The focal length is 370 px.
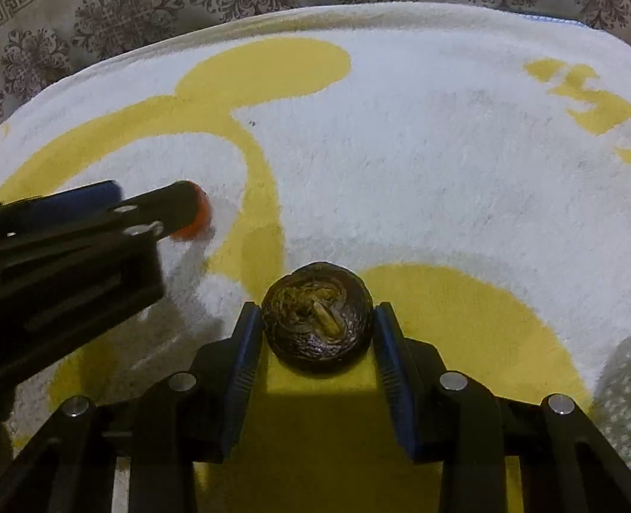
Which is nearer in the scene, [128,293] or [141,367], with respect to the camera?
[128,293]

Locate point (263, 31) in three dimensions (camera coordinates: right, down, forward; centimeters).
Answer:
(-5.3, -22.3, 31.3)

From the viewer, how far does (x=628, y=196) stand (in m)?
0.132

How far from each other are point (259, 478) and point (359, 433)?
0.125 feet

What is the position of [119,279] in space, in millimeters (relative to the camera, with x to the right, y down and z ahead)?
(-47, 6, 79)

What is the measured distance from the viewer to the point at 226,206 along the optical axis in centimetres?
18.2

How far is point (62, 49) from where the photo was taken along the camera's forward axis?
0.381 m

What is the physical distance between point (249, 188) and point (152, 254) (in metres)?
0.107

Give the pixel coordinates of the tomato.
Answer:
[201, 216]

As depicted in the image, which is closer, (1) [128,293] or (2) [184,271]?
(1) [128,293]

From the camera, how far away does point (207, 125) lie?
0.739 ft

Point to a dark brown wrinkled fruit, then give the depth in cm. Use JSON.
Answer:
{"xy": [317, 318], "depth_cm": 11.3}

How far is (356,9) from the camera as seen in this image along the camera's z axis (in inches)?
11.08

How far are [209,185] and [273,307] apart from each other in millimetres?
102

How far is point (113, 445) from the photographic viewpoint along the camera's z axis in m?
0.065

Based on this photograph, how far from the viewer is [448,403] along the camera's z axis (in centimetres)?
7.3

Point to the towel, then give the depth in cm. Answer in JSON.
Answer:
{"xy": [437, 188], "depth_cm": 16.4}

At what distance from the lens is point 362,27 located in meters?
0.286

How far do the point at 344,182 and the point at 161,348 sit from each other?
11.6 cm

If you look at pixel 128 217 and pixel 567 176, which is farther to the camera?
pixel 567 176
